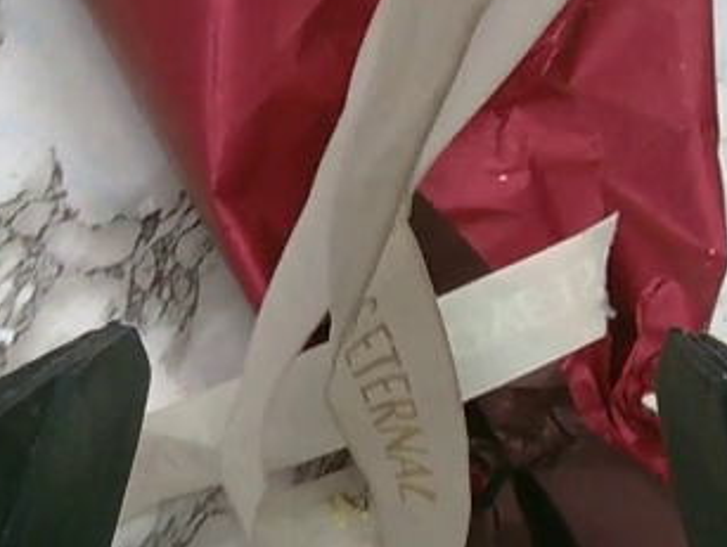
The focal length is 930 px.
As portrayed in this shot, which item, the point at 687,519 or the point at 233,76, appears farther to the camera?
the point at 233,76

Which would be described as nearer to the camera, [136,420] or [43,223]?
[136,420]

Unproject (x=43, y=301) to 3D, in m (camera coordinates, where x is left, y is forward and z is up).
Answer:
(0.085, 0.255, -0.007)

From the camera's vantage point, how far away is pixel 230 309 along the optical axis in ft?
0.881

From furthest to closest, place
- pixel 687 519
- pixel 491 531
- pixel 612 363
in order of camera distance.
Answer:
pixel 612 363 → pixel 491 531 → pixel 687 519

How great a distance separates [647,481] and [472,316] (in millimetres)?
57

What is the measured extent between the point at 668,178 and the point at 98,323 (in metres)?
0.169

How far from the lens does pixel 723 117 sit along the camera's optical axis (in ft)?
1.183

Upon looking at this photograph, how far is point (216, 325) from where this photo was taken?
10.45 inches

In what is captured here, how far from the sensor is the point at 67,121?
0.914 ft

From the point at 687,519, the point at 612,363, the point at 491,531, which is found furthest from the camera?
the point at 612,363

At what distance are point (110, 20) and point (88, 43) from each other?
0.168 ft

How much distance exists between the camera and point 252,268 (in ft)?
0.745

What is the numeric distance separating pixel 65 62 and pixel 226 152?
0.091 meters

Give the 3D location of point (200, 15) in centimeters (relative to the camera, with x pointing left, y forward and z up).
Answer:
(3.9, 22.3, 6.2)

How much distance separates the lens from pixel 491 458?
0.749 feet

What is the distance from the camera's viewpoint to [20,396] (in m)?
0.113

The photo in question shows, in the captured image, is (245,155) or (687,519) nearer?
(687,519)

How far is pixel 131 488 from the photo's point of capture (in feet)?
0.771

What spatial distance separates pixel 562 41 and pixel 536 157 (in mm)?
36

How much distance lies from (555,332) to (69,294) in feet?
0.428

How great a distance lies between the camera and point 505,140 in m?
0.251

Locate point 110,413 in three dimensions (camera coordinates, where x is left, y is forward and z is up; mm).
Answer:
(36, 137, -20)
